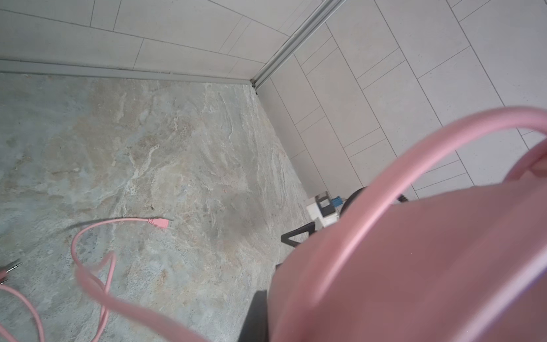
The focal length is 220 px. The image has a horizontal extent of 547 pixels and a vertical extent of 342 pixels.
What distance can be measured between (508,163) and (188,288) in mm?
801

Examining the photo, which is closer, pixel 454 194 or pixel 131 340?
pixel 454 194

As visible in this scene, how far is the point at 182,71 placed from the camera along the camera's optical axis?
2.030ft

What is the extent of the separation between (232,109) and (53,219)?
19.50 inches

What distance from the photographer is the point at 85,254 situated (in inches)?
12.62

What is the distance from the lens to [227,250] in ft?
1.614

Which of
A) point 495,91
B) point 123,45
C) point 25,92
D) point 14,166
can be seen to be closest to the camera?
point 14,166

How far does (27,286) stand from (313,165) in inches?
30.32

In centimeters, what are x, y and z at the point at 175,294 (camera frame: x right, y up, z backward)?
(-17.4, -20.4, -38.5)

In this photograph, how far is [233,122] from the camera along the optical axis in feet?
2.206

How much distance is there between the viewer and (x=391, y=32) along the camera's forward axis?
0.633 m

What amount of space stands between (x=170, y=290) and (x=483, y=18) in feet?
2.846

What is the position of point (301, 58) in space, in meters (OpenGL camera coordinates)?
(0.095, 0.367, -0.783)

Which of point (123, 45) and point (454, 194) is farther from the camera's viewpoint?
point (123, 45)

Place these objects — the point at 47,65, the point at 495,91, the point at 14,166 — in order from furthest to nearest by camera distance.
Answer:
the point at 495,91 → the point at 47,65 → the point at 14,166

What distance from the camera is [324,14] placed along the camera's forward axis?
69.3 centimetres

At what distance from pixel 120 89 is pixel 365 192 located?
55.0 cm

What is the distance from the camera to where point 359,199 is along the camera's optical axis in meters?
0.067

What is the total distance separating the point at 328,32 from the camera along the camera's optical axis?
2.350ft

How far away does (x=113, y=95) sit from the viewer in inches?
17.49

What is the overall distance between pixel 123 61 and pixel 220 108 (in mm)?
252

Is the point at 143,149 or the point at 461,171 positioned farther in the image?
the point at 461,171

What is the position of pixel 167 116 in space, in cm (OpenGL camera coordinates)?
(-25.1, 11.9, -51.5)
